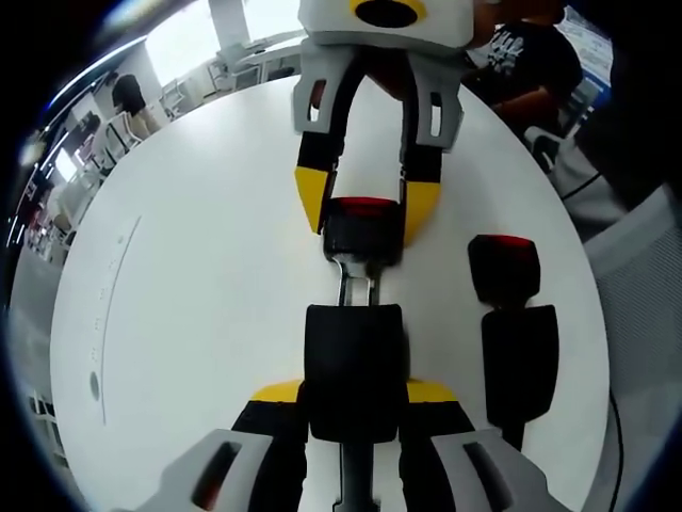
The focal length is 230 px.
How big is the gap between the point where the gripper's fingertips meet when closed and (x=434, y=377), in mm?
52

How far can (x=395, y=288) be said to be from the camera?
0.154m

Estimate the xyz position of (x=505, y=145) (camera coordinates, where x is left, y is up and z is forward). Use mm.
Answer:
(-216, 176, 225)

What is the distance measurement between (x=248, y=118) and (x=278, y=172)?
19.6cm

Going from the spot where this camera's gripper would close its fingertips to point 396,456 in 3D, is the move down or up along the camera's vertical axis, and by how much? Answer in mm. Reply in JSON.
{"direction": "down", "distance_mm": 60}

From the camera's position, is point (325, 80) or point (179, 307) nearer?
point (325, 80)

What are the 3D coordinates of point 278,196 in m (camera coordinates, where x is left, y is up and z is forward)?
(0.068, 0.070, 0.198)

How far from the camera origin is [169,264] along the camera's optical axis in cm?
17.8

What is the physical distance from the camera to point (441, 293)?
150 mm

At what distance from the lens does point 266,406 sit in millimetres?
74

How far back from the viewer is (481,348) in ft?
0.432

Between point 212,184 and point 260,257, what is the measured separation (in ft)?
0.462

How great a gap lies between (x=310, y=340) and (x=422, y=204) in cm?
10.2

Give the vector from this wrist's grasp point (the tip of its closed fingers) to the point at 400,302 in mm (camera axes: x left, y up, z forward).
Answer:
(-30, 37, 34)

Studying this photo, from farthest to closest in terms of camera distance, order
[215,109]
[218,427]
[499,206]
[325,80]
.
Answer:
[215,109] > [499,206] > [218,427] > [325,80]

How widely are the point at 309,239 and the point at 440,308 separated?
11.1 cm

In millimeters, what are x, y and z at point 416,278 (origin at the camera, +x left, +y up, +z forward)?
(-46, -5, 156)

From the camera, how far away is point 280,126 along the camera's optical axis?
26.0 cm

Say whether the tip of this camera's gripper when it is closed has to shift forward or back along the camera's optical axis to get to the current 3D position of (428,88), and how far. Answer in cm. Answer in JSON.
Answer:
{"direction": "back", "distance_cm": 2.5}

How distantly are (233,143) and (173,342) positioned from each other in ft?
0.887

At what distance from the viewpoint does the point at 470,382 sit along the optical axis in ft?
0.404

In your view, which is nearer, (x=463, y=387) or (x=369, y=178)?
(x=463, y=387)

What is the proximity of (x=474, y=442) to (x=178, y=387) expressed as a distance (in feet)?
0.670

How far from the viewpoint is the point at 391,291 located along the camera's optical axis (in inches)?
6.04

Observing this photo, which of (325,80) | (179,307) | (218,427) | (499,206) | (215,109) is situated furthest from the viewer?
(215,109)

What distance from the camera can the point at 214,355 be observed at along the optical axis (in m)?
0.140

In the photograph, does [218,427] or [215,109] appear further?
[215,109]
